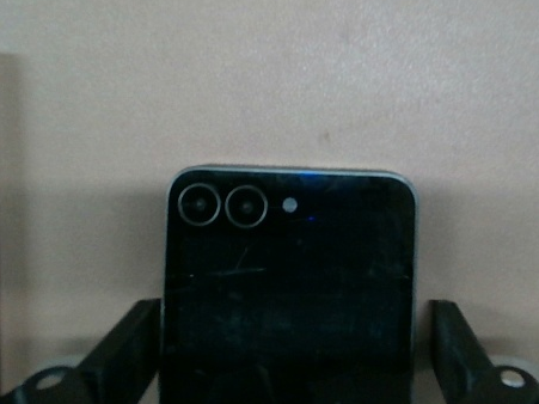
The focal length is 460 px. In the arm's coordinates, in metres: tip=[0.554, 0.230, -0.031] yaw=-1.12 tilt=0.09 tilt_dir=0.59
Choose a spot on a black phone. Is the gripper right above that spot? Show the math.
Black phone: at (288, 304)
Spot straight below the gripper: (298, 310)
Offset right in the picture ≈ 0.001 m
Offset up in the picture ≈ 0.015 m
Picture right, in the arm's axes = (cos(yaw), sin(yaw)) = (cos(-1.12), sin(-1.12)) = (0.436, -0.900)
Picture up, in the arm's axes = (-sin(yaw), cos(yaw)) = (0.900, 0.436)
Move = offset right × picture right + offset up × picture up = 0.001 × (0.436, -0.900) + 0.015 × (0.900, 0.436) = (0.014, 0.006) m
Target = tip + move = (0.554, 0.230) + (0.014, 0.006) = (0.568, 0.236) m
Distance to move = √(0.014² + 0.006²) = 0.015 m
Lined up (within 0.02 m)? 0.015 < 0.02, so yes
